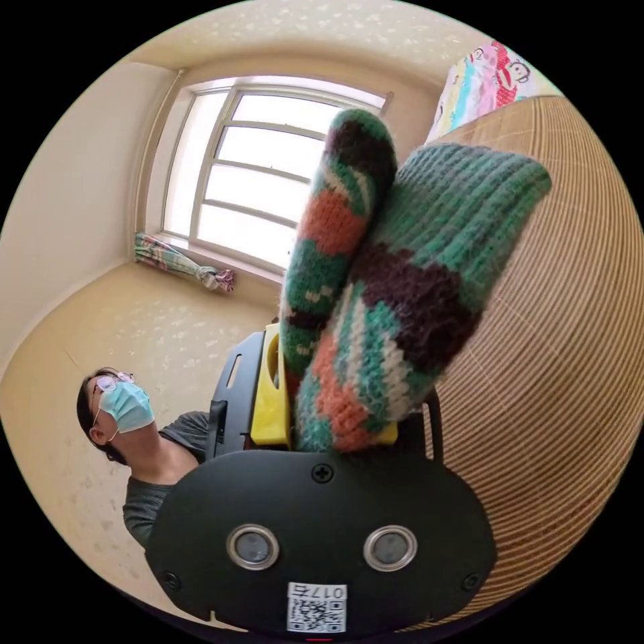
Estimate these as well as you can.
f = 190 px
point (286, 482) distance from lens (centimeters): 4.1
